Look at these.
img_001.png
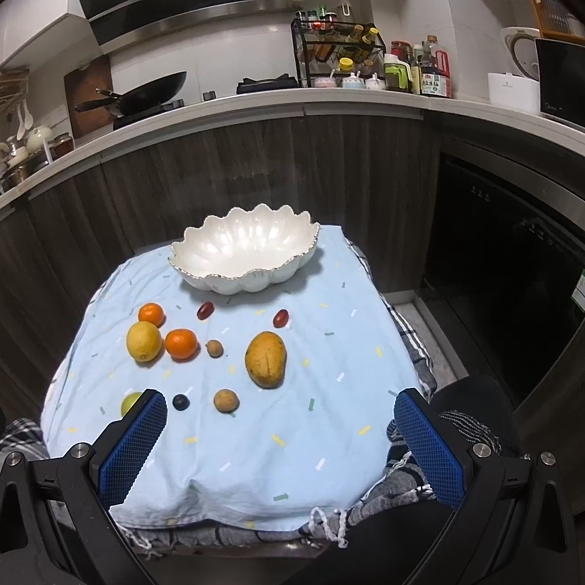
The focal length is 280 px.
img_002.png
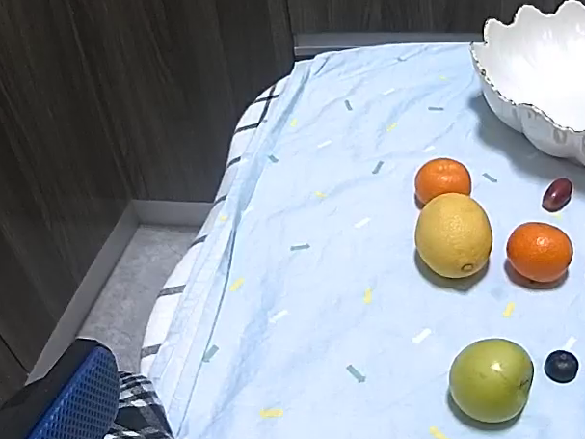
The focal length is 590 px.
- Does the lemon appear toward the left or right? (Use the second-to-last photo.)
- Left
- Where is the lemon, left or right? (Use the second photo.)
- Right
